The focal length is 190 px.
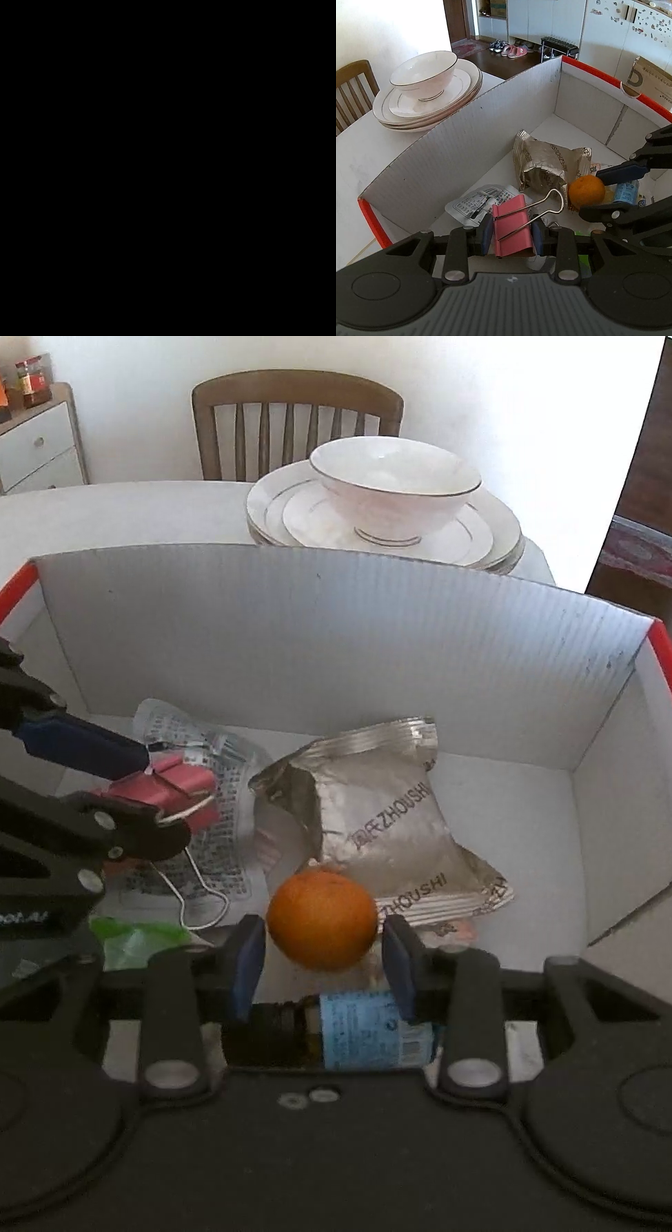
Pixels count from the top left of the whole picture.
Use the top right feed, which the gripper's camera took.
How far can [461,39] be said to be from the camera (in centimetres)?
246.9

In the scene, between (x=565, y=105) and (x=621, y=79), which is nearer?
(x=565, y=105)

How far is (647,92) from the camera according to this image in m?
1.123

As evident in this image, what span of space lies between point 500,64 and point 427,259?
2.237 meters

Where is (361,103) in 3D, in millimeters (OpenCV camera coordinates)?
(-727, -333, 747)

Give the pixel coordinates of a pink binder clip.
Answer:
(512,231)

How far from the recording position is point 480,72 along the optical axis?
313 mm

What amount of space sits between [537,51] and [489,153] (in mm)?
2300

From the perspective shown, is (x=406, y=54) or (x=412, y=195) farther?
(x=406, y=54)

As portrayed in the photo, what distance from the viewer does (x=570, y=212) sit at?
0.212m

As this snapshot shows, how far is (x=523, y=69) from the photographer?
73.07 inches

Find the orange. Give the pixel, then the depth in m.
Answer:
[586,192], 0.167 m

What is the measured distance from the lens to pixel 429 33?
32.80 inches

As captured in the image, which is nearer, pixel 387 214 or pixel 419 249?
pixel 419 249

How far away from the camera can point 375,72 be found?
0.761m

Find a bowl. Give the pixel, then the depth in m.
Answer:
[422,75], 0.273 m

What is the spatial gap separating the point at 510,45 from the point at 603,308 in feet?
8.446

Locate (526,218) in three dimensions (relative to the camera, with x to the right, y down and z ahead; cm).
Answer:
(1.7, 4.0, 14.6)

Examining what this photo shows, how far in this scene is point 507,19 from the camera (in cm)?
187.5

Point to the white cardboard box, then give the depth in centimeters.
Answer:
(462,129), 17.2 centimeters

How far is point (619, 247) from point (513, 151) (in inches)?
7.09
